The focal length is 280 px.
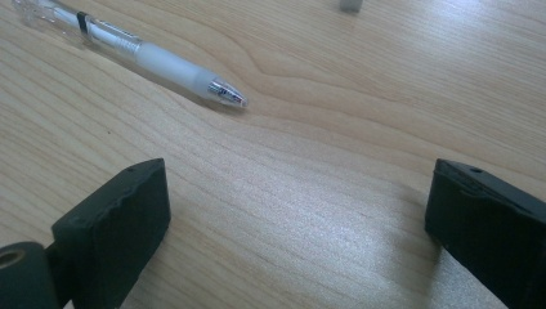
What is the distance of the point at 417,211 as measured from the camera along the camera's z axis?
3.92 inches

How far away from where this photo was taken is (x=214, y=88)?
0.376ft

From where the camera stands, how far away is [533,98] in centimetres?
12.2

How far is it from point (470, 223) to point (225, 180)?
0.076 metres

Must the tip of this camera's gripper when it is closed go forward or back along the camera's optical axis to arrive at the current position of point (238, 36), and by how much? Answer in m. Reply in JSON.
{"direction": "forward", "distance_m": 0.028}

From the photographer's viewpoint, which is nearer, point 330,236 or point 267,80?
point 330,236

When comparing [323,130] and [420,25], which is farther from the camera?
[420,25]

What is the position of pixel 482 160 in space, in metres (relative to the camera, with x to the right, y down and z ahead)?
(0.082, 0.002, 0.109)

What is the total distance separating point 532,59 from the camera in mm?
132

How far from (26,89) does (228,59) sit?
0.301 feet

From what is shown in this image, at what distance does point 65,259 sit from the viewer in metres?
0.054

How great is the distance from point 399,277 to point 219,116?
0.089 meters

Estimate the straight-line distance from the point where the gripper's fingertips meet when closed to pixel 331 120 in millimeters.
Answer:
26

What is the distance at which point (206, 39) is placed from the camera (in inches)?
5.49

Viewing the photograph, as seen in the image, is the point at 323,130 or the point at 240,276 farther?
the point at 323,130

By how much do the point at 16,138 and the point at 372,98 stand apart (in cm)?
15.0

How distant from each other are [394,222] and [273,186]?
0.045 m

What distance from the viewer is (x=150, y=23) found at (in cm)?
14.5

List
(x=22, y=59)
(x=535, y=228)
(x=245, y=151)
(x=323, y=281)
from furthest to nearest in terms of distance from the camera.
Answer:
(x=22, y=59), (x=245, y=151), (x=323, y=281), (x=535, y=228)

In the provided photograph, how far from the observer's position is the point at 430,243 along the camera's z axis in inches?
3.73

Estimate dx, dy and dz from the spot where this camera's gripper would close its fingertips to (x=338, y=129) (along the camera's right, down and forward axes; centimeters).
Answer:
(1.8, -1.7, 0.3)

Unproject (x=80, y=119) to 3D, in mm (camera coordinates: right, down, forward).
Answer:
(-81, -15, 118)

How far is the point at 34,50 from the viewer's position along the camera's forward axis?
13.6 centimetres

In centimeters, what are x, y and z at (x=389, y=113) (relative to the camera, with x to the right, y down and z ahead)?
(5.0, -1.7, 11.9)

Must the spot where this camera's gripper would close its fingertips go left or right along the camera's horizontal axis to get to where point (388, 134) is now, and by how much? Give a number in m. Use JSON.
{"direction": "right", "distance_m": 0.038}

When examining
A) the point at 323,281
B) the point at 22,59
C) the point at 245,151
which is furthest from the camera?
the point at 22,59

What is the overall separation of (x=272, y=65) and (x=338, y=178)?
6.2cm
